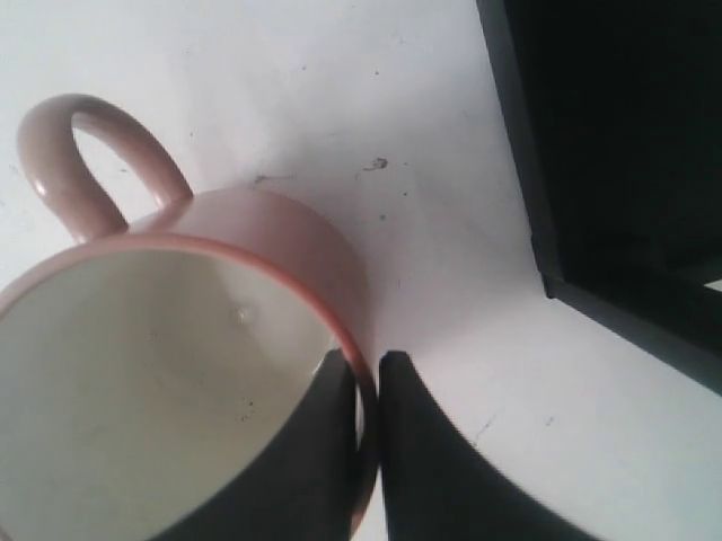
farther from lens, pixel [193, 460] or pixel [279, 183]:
pixel [279, 183]
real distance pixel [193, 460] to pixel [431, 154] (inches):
4.9
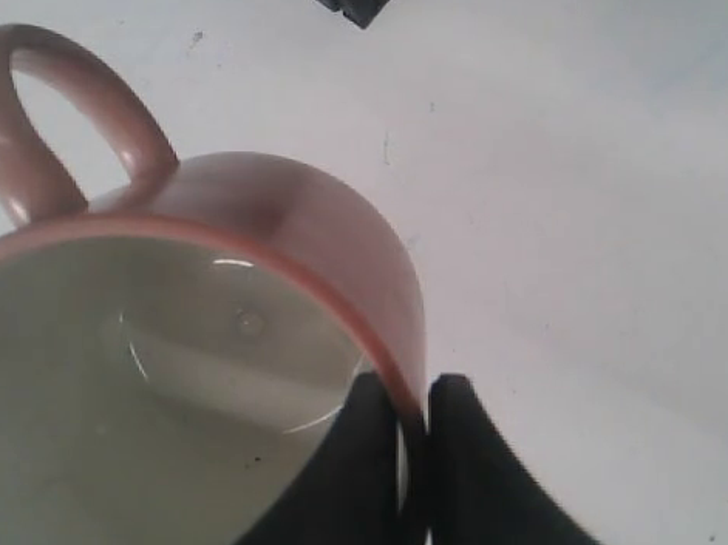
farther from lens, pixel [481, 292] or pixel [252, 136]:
pixel [252, 136]
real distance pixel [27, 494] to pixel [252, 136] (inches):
8.0
